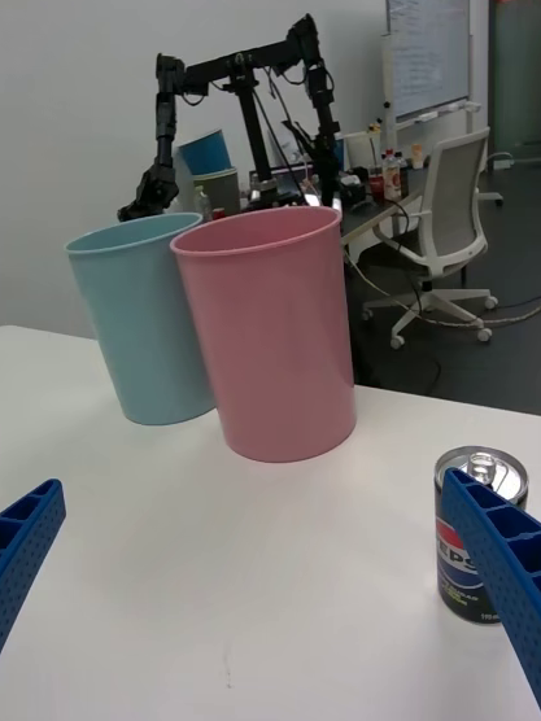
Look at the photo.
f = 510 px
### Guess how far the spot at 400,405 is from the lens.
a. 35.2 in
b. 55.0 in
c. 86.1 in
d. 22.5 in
d. 22.5 in

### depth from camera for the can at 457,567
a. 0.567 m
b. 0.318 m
b. 0.318 m

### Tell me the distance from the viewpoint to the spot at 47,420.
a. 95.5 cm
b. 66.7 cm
b. 66.7 cm

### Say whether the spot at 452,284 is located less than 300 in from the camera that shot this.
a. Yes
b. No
a. Yes

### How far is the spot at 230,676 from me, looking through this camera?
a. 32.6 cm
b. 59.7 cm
a. 32.6 cm

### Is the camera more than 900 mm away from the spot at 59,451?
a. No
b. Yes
a. No

